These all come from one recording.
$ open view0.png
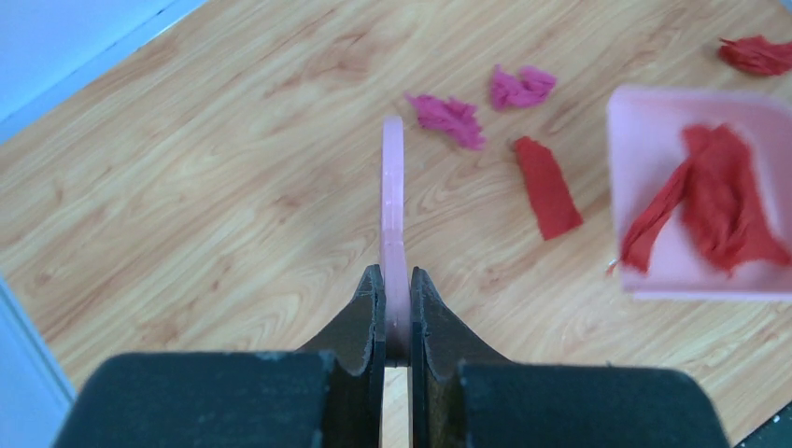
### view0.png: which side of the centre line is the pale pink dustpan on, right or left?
Right

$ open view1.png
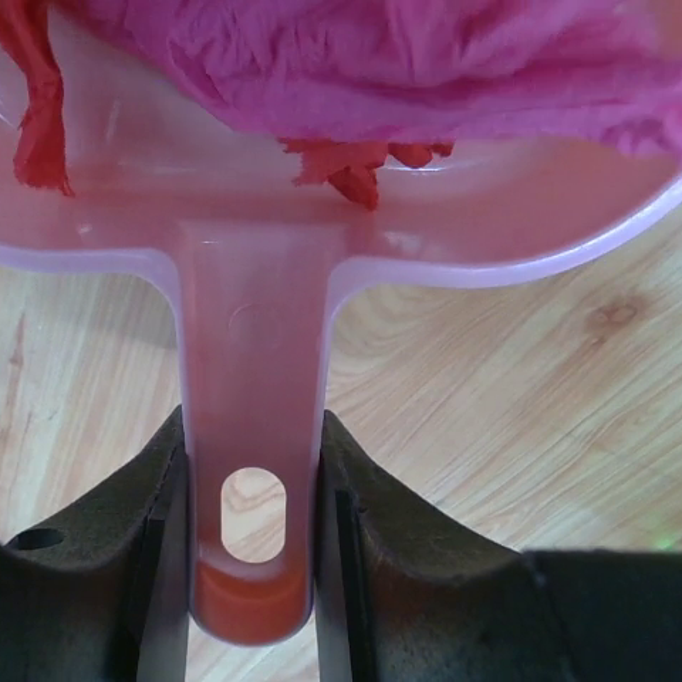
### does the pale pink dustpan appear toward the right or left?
Left

